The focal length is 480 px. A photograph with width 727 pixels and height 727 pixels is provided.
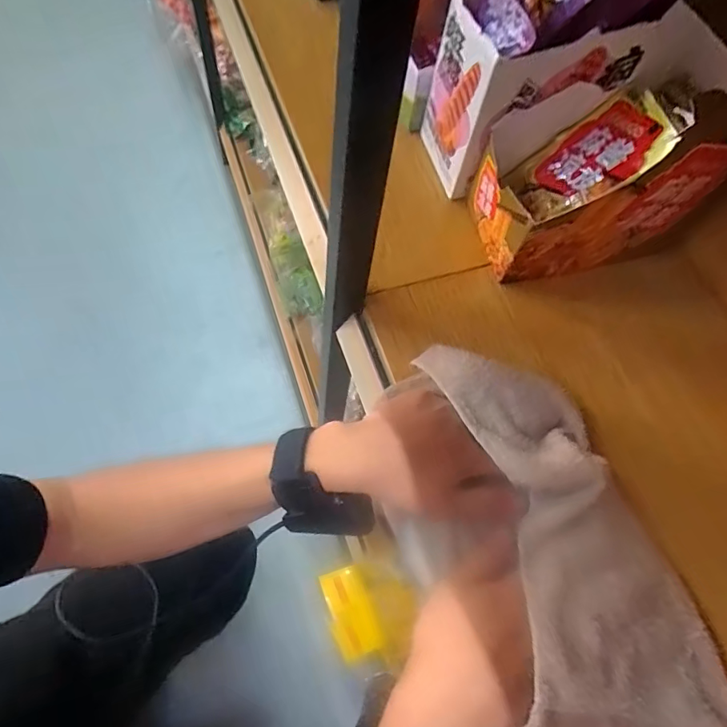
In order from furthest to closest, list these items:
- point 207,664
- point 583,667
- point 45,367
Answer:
point 45,367 > point 207,664 > point 583,667

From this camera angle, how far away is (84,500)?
32.3 centimetres

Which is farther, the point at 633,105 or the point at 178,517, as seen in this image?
the point at 633,105

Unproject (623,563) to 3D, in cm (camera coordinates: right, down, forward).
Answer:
(17.4, 13.9, 33.4)

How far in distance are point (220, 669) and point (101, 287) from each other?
109.8 cm

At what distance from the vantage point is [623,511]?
0.353 m

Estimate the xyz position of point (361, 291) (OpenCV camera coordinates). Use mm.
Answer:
(-5, -57, 426)

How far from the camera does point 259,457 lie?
34.9cm

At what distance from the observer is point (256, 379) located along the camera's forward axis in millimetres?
1257

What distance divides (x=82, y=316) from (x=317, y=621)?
113.6 cm

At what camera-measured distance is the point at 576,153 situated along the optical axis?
0.460 m

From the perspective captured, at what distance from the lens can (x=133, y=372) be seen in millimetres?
1436

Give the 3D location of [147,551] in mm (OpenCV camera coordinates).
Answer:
(-172, 150, 351)

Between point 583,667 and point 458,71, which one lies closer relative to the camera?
point 583,667

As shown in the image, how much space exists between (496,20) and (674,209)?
20.6 cm

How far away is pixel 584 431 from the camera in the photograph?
387mm

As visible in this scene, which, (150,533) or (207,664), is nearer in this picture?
(150,533)

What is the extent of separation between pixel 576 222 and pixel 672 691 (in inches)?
13.21

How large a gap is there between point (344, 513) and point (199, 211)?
118.9cm

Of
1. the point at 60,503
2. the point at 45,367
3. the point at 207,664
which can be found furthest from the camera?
the point at 45,367

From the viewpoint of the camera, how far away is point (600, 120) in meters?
0.457

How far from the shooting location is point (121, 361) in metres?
1.425

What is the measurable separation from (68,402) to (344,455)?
136.5cm
